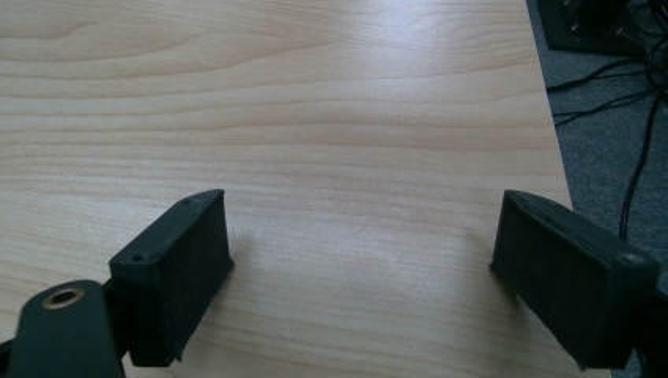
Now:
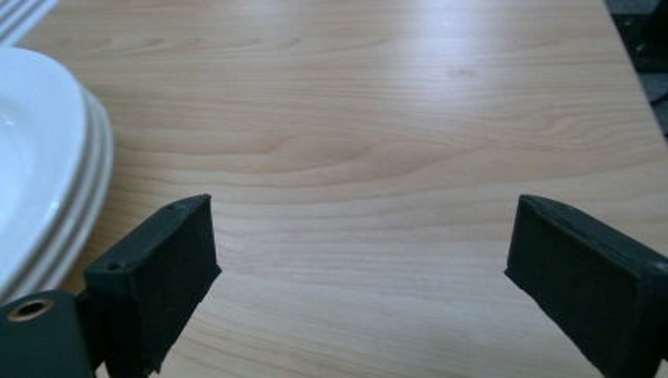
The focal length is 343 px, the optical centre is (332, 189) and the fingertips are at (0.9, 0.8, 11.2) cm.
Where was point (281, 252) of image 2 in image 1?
[28, 156]
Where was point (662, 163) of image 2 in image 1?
[525, 66]
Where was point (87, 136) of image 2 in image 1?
out of view
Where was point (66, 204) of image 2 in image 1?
out of view
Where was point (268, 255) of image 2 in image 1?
[10, 160]
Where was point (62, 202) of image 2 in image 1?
out of view
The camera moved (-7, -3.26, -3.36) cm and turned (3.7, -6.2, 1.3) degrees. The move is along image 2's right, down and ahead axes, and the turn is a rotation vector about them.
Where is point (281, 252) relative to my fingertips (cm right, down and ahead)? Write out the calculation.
Same point in image 1: (28, 156)
Lens distortion: small
Corrected for the turn = (28, 156) rotated by (-3.7, 6.2, -1.3) degrees = (89, 186)
Disparity in x = 89 − 281 = -192 px
Pixels from centre = 89 − 332 = -243 px
Depth = (focal length × move right − pixels from centre × move ahead) ÷ disparity = (343 × (-7) − (-243) × (-3.36)) ÷ (-192) = (-2401 − 816.48) ÷ (-192) = -3217.48 ÷ (-192) = 16.8 cm
Right of the camera = (x − centre x) × depth ÷ focal length = (281 − 332) × 16.8 ÷ 343 = -2.5 cm
Down from the camera = (y − centre y) × depth ÷ focal length = (252 − 189) × 16.8 ÷ 343 = 3.1 cm
Offset = (right, down, depth) − fingertips = (-2.5, 3.1, 16.8) − (0.9, 0.8, 11.2) = (-3.4, 2.3, 5.6) cm
Between the fingers? no
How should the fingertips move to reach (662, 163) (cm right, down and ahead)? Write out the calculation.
Same point in image 1: (525, 66)
Lens distortion: small
Corrected for the turn = (525, 66) rotated by (-3.7, 6.2, -1.3) degrees = (569, 78)
Disparity in x = 569 − 662 = -93 px
Pixels from centre = 569 − 332 = 237 px
Depth = (focal length × move right − pixels from centre × move ahead) ÷ disparity = (343 × (-7) − 237 × (-3.36)) ÷ (-93) = (-2401 − (-796.32)) ÷ (-93) = -1604.68 ÷ (-93) = 17.3 cm
Right of the camera ≈ 16.8 cm
Down from the camera ≈ -1.4 cm
Offset = (right, down, depth) − fingertips = (16.8, -1.4, 17.3) − (0.9, 0.8, 11.2) = (15.9, -2.2, 6.1) cm
Between the fingers? no
